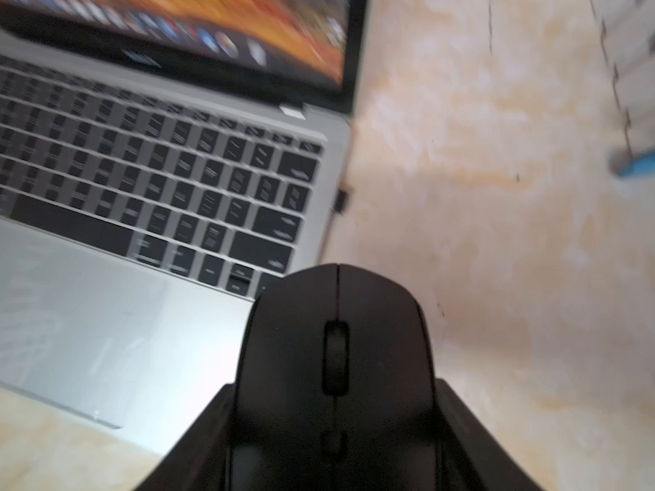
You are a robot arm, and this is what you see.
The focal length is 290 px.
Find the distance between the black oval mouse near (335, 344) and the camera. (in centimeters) 7.8 cm
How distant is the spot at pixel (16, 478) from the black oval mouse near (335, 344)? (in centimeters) 24.0 cm
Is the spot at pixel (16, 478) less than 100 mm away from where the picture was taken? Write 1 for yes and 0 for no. 0
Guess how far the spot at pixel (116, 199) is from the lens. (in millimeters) 187 mm
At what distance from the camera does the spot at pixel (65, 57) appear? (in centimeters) 20.0 cm
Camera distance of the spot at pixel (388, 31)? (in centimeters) 20.0 cm
